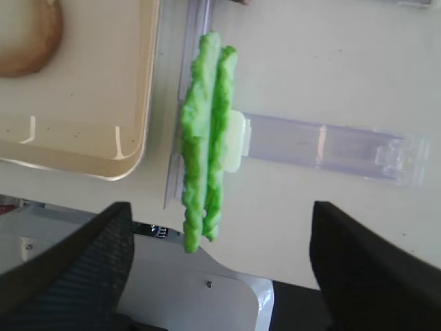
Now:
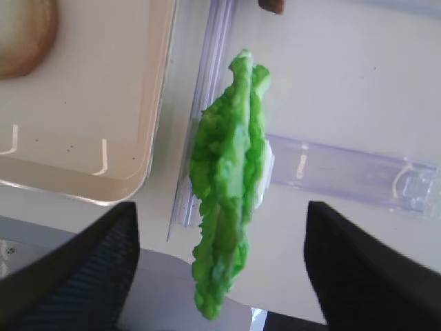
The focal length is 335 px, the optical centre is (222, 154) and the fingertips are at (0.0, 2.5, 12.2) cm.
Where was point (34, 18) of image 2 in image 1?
[42, 21]
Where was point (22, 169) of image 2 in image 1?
[39, 154]
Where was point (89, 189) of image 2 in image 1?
[96, 168]
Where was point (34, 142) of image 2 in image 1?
[48, 130]
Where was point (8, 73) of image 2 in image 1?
[21, 70]
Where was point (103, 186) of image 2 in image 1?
[108, 165]
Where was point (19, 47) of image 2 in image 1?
[30, 47]
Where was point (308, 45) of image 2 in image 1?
[277, 32]
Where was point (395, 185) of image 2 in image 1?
[367, 155]
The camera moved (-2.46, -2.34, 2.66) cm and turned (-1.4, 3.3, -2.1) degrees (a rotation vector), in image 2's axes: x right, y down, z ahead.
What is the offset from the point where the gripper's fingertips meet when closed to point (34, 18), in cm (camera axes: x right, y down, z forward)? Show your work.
Same point in image 1: (42, 21)
Lens distortion: small
Without the rotation = (42, 21) rotated by (1.4, -3.3, 2.1) degrees = (20, 0)
Disparity in y = 0 − 18 = -18 px
Pixels from centre = 0 − 154 = -154 px
Depth = (focal length × move down − pixels from centre × move ahead) ÷ disparity = (335 × (-2.34) − (-154) × 2.66) ÷ (-18) = (-783.9 − (-409.64)) ÷ (-18) = -374.26 ÷ (-18) = 20.8 cm
Right of the camera ≈ -11.5 cm
Down from the camera ≈ -8.4 cm
Offset = (right, down, depth) − fingertips = (-11.5, -8.4, 20.8) − (0.0, 2.5, 12.2) = (-11.5, -10.9, 8.6) cm
Between the fingers? no
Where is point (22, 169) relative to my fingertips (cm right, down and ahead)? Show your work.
Same point in image 1: (39, 154)
Lens distortion: small
Without the rotation = (39, 154) rotated by (1.4, -3.3, 2.1) degrees = (13, 138)
Disparity in y = 138 − 169 = -31 px
Pixels from centre = 138 − 154 = -16 px
Depth = (focal length × move down − pixels from centre × move ahead) ÷ disparity = (335 × (-2.34) − (-16) × 2.66) ÷ (-31) = (-783.9 − (-42.56)) ÷ (-31) = -741.34 ÷ (-31) = 23.9 cm
Right of the camera ≈ -14.1 cm
Down from the camera ≈ 1.1 cm
Offset = (right, down, depth) − fingertips = (-14.1, 1.1, 23.9) − (0.0, 2.5, 12.2) = (-14.1, -1.4, 11.7) cm
Between the fingers? no
